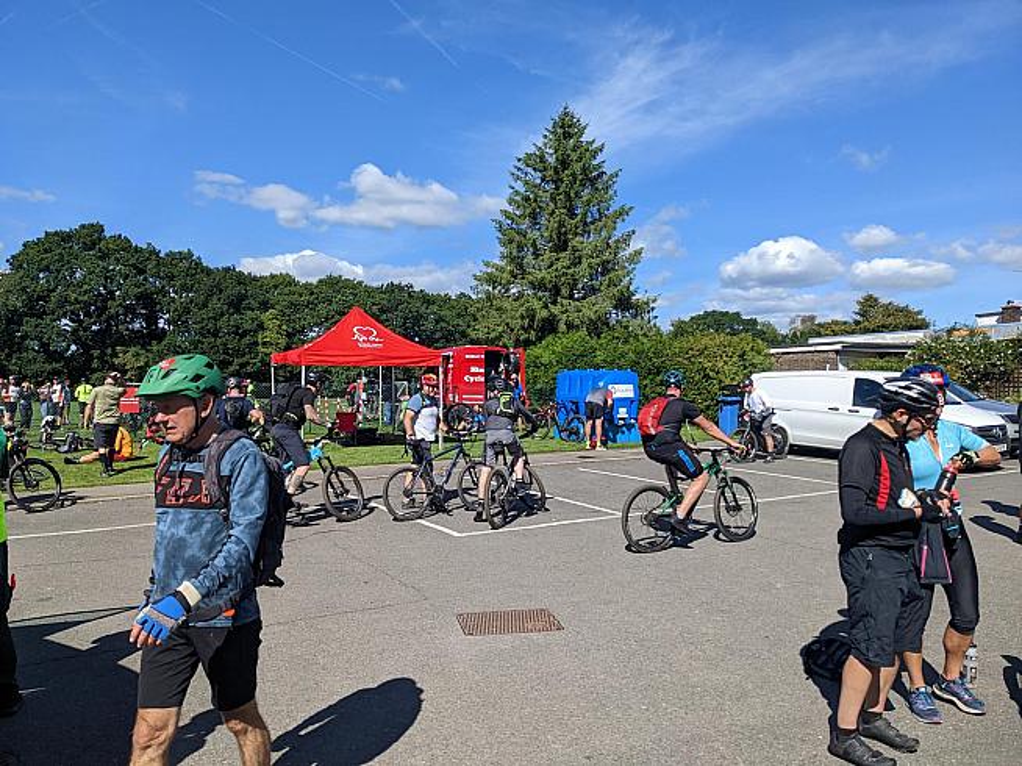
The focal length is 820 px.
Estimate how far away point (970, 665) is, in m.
4.605
